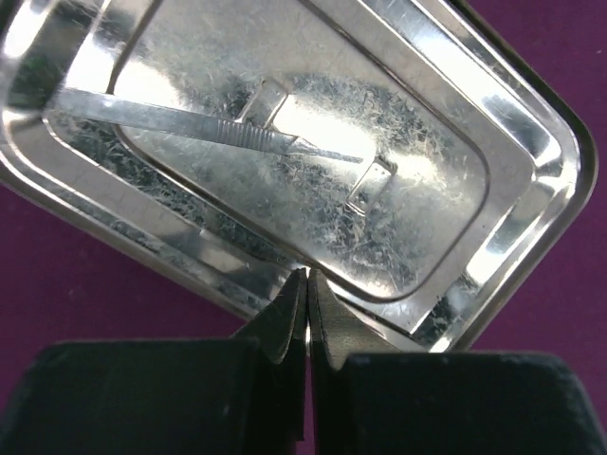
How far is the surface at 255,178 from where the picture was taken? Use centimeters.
16 cm

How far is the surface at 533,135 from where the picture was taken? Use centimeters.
18 cm

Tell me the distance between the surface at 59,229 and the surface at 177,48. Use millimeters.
90 mm

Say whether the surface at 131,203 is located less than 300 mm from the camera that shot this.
yep

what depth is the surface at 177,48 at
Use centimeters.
15 cm

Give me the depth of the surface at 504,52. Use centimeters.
17 cm

